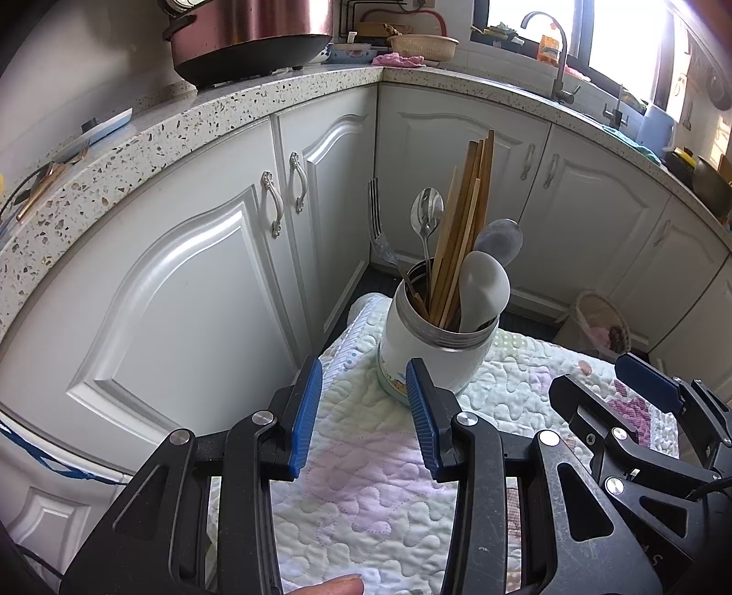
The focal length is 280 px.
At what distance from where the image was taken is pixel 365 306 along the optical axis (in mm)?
378

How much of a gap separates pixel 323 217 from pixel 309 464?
470 mm

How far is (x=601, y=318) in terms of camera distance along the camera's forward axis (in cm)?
73.6

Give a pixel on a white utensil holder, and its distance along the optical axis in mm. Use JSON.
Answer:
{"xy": [435, 353], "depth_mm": 200}

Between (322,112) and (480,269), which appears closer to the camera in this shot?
(480,269)

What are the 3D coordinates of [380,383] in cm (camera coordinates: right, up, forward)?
(2.0, -8.9, 29.1)

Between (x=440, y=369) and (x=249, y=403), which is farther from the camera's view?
(x=249, y=403)

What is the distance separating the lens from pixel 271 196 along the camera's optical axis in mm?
369

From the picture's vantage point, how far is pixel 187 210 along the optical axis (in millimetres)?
239

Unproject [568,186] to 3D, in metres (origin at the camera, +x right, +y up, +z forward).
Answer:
(0.562, 0.305, 0.569)

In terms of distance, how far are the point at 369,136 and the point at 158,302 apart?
2.122 ft

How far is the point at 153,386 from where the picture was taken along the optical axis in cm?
24.6

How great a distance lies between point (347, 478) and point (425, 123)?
0.762m

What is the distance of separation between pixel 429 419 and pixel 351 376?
0.740 ft

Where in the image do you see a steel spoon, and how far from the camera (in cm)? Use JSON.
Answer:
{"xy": [427, 215], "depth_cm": 22.3}

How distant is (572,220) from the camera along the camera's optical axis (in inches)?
24.82

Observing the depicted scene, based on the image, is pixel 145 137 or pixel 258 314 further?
pixel 258 314

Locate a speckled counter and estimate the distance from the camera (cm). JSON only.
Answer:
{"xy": [229, 115], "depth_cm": 21.5}

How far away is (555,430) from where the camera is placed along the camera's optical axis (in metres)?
0.244

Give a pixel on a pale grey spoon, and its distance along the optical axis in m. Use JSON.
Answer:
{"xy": [485, 284], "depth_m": 0.202}

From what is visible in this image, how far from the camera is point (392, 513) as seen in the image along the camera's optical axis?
20.2 centimetres
